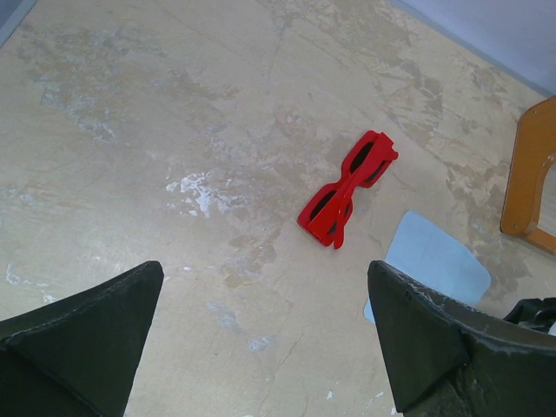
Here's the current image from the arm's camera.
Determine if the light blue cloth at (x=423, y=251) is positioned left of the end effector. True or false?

false

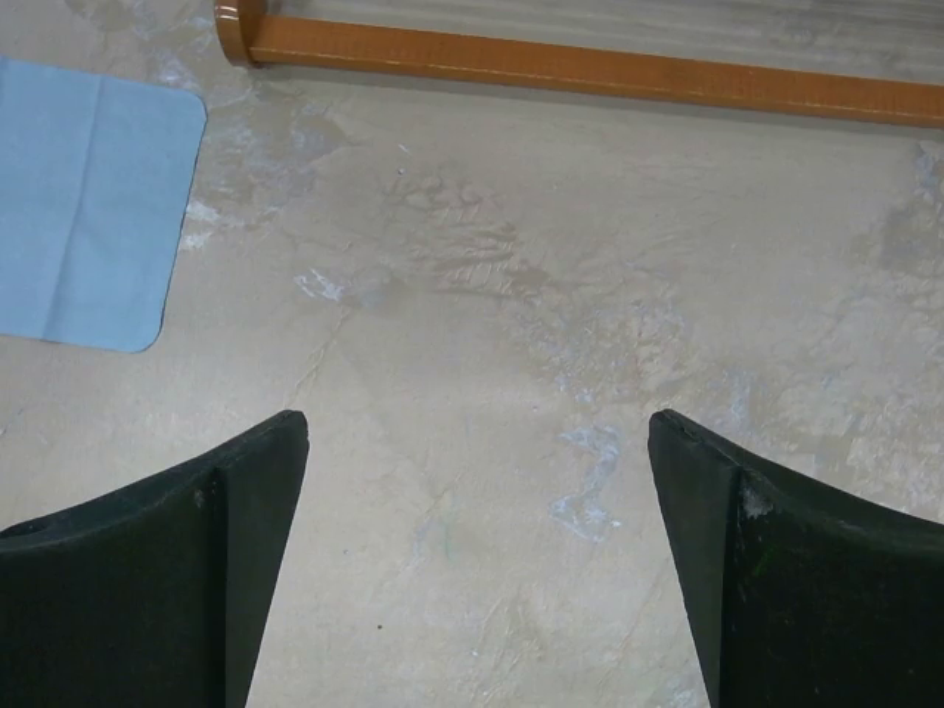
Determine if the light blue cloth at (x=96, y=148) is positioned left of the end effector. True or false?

true

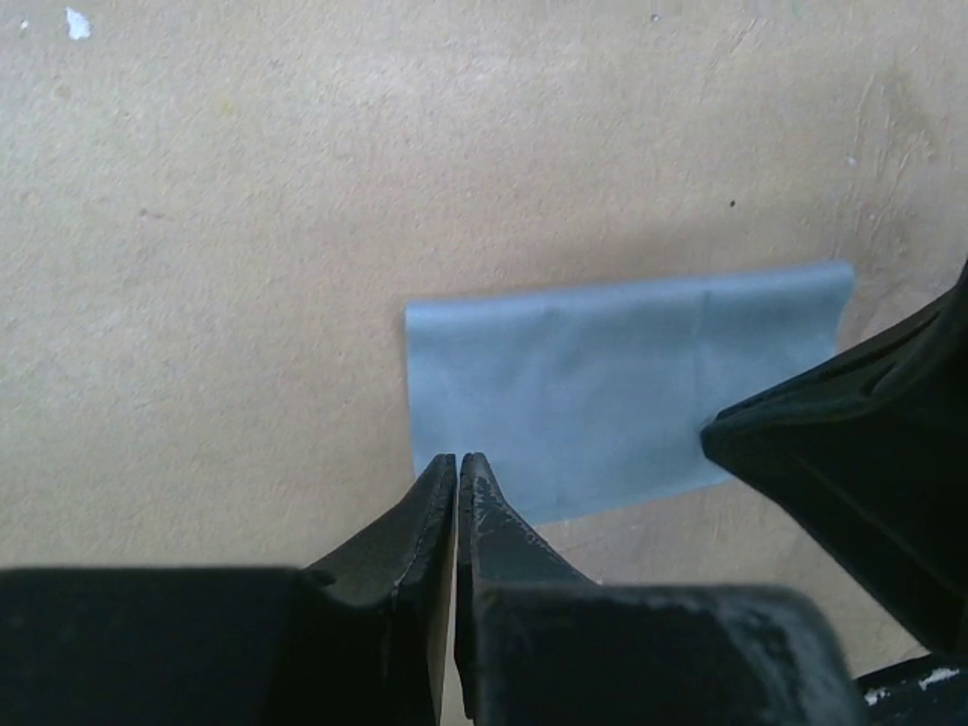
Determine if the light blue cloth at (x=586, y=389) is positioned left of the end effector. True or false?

false

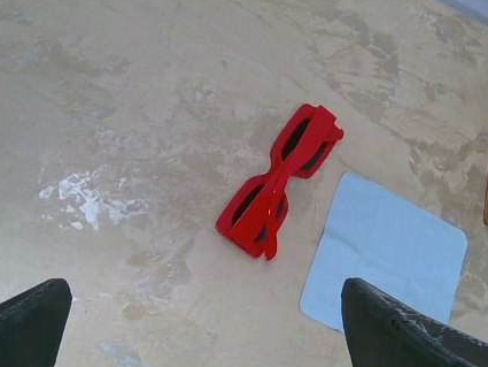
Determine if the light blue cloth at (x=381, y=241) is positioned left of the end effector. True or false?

false

